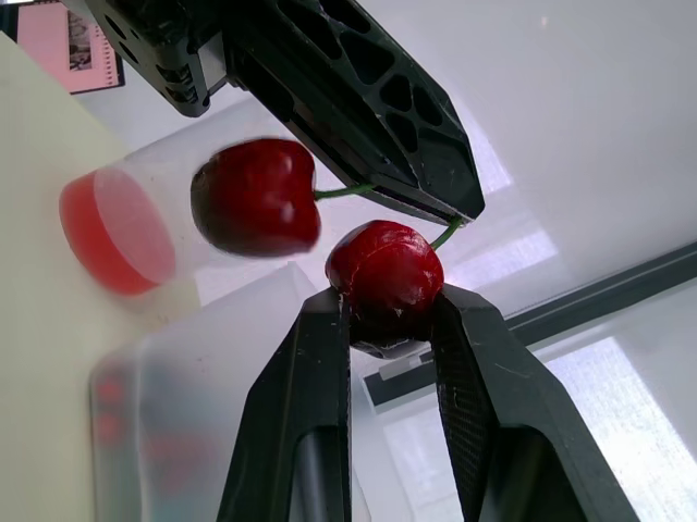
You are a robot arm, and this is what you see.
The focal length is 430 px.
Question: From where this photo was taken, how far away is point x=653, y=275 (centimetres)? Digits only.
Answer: 70.6

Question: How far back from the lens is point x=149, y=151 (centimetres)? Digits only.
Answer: 46.8

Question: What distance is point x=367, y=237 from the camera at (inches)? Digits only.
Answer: 3.6

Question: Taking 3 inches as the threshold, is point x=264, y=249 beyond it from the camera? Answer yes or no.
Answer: Yes

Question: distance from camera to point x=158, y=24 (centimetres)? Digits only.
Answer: 9.3

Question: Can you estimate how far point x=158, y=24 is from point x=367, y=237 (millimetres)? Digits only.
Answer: 66

